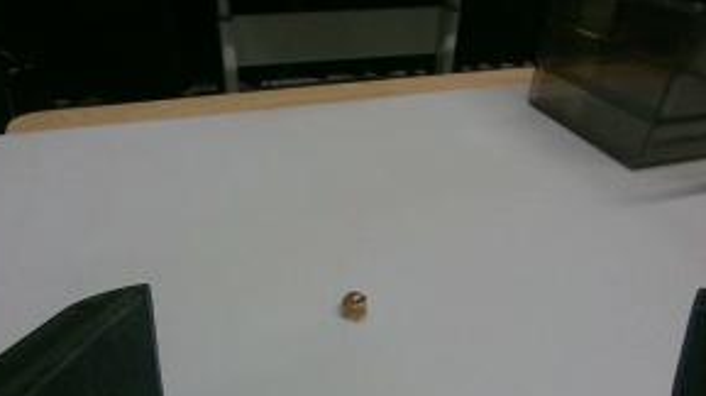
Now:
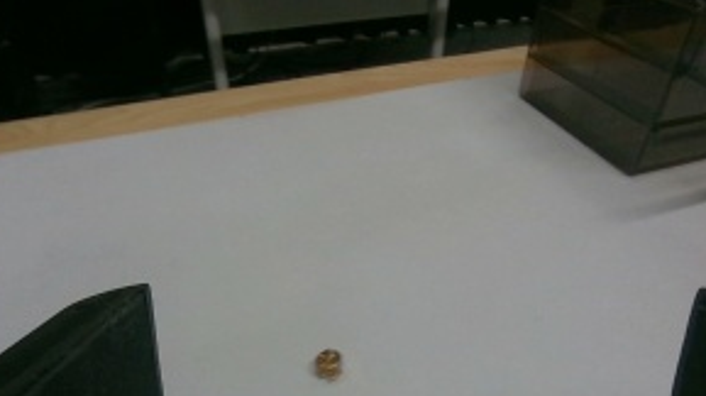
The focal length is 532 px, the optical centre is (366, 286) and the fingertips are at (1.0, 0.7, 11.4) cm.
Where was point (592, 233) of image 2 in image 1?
[598, 216]
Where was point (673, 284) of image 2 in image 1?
[674, 268]
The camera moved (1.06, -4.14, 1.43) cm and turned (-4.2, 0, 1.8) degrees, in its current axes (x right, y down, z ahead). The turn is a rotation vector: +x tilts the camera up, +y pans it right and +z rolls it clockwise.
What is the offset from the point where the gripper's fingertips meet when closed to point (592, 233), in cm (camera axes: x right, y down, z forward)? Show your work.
Same point in image 1: (598, 216)
Lens distortion: small
Without the rotation = (598, 216) rotated by (4.2, 0, -1.8) degrees = (598, 168)
Shift in y = 168 - 233 = -65 px
Pixels from centre = 168 - 286 = -118 px
Depth = (focal length * move down - pixels from centre * move ahead) / shift = (532 * (-4.14) - (-118) * 1.43) / (-65) = (-2202.48 - (-168.74)) / (-65) = -2033.74 / (-65) = 31.3 cm
Right of the camera = (x - centre x) * depth / focal length = (592 - 366) * 31.3 / 532 = 13.3 cm
Down from the camera = (y - centre y) * depth / focal length = (233 - 286) * 31.3 / 532 = -3.1 cm
From the fingertips = (right, down, depth) - fingertips = (13.3, -3.1, 31.3) - (1.0, 0.7, 11.4) = (12.3, -3.8, 19.9) cm
Between the fingers? no
